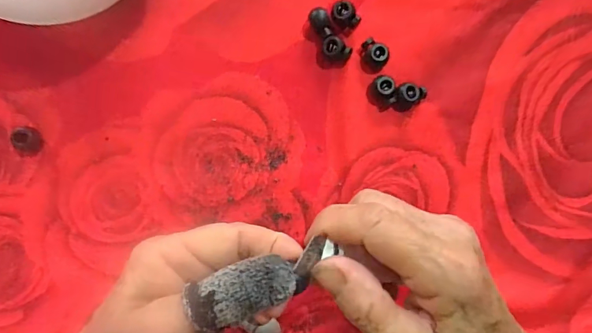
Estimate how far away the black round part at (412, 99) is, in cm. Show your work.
Opposite edges: (394, 97), (426, 97)
True size: about 2.1 cm
Apparent size = 426 - 394 = 32 px
Focal length: about 430 px
Distance = focal length * true size / apparent size = 430 * 2.1 / 32 = 28.2 cm
